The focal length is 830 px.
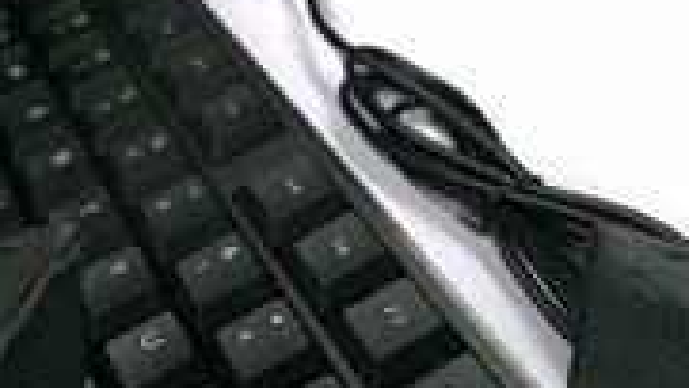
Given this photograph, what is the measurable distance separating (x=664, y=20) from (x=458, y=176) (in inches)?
3.40

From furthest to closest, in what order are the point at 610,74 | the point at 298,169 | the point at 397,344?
the point at 610,74
the point at 298,169
the point at 397,344

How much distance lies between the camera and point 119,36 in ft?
0.715

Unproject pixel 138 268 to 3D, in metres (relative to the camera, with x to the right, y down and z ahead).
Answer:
(-0.042, 0.015, 0.164)

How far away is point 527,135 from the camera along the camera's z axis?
0.210 meters

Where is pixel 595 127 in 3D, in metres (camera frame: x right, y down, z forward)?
(0.060, -0.016, 0.210)

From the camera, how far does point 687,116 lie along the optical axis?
0.688ft

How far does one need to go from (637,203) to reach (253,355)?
9.6cm

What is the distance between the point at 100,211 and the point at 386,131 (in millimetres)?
70

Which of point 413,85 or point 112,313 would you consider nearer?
point 112,313

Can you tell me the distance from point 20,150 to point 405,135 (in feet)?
0.299

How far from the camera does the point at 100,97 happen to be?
0.199 m

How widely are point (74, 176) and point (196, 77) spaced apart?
0.038 meters

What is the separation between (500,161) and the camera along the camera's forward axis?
191 mm

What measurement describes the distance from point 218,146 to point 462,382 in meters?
0.077

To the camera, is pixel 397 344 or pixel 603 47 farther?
pixel 603 47

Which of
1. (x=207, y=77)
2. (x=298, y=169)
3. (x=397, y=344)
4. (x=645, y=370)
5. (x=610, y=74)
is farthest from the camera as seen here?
(x=610, y=74)

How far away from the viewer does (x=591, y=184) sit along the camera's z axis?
7.79 inches

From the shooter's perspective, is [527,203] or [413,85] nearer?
[527,203]

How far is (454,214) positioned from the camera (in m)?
0.195

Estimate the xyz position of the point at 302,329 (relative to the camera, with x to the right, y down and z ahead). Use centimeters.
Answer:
(-0.8, 2.5, 15.2)

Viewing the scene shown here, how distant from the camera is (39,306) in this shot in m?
0.079

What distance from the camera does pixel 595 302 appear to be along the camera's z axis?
9.7 cm
